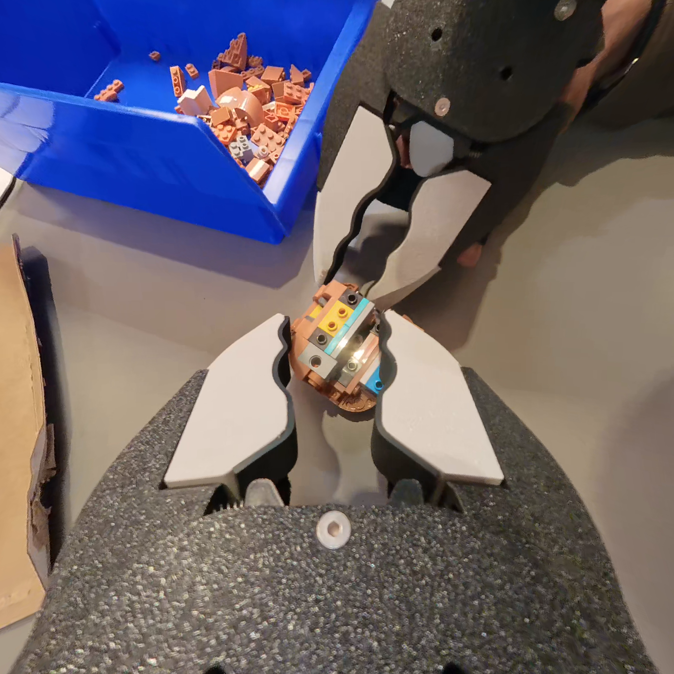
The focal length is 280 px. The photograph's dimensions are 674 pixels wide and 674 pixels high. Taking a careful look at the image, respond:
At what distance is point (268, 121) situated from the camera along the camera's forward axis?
230 millimetres

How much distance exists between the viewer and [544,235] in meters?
0.19

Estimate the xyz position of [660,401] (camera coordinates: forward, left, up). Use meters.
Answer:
(0.156, -0.179, -0.035)

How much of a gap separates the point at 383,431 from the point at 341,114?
14.1 centimetres

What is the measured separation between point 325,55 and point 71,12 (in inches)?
9.48

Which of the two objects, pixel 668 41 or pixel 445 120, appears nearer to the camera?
pixel 445 120

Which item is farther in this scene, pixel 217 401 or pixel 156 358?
pixel 156 358

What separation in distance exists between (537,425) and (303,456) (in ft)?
0.44

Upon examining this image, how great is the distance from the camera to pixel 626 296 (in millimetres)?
174

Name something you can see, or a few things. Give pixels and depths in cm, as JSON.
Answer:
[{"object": "blue bin", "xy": [146, 164], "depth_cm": 15.7}, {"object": "small egg-shaped brick model", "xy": [328, 350], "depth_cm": 12.9}, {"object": "torn cardboard box", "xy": [18, 401], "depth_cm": 19.3}]

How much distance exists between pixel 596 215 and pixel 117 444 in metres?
0.35

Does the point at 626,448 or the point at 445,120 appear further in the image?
the point at 626,448

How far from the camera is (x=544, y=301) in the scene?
17.9 centimetres

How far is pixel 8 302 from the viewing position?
21.3cm

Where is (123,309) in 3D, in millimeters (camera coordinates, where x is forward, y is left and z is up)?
(211, 160, 21)

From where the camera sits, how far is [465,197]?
127mm

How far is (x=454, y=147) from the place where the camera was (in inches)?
4.78

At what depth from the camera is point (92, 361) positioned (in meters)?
0.20
